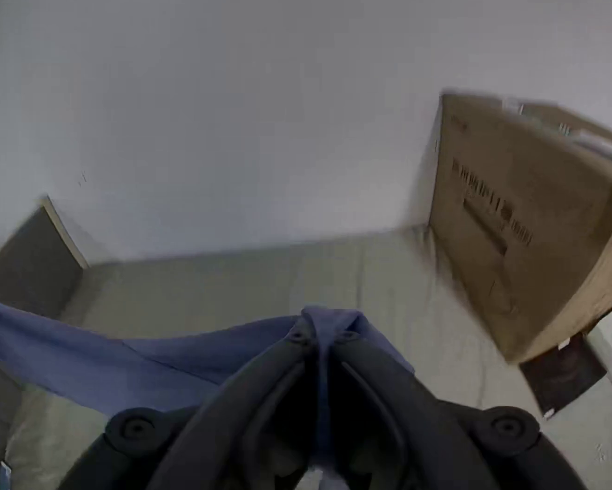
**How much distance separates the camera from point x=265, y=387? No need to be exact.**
Approx. 7 cm

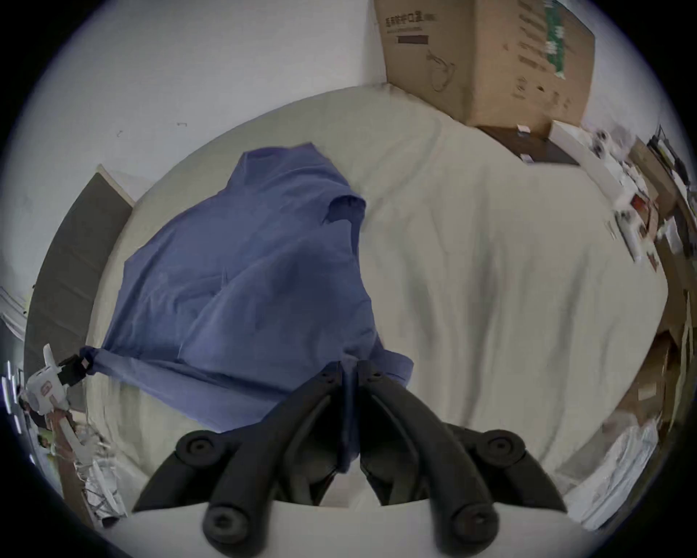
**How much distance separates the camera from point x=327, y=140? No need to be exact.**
Approx. 36 cm

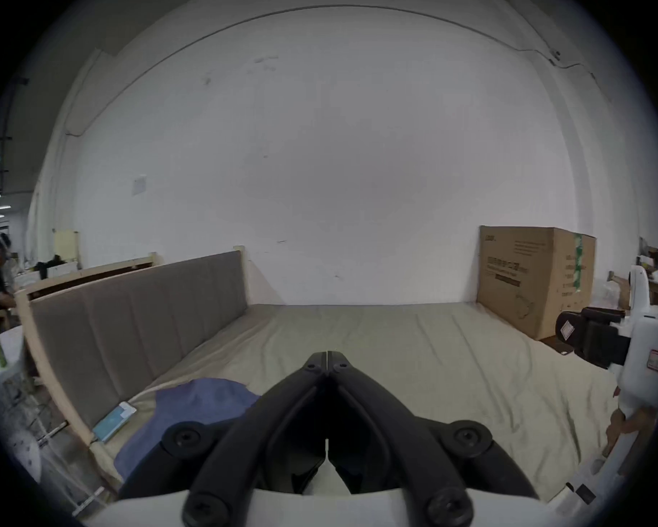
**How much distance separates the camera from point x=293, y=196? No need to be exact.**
Approx. 114 cm

